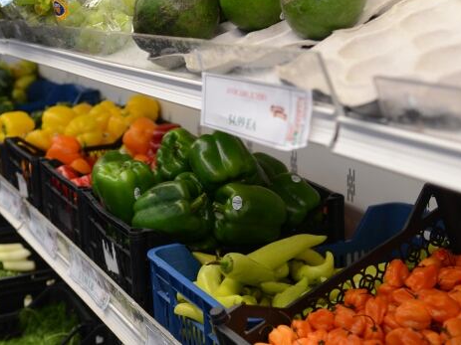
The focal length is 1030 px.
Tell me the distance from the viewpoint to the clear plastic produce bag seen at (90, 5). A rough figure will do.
149 centimetres

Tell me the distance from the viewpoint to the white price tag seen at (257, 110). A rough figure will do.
103 centimetres

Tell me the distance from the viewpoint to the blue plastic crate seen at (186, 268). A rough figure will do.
133 centimetres

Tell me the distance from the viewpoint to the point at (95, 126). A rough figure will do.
193 centimetres

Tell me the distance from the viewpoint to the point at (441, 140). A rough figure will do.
91 centimetres

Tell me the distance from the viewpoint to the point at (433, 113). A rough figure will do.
91 centimetres

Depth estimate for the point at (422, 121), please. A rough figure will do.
92 centimetres

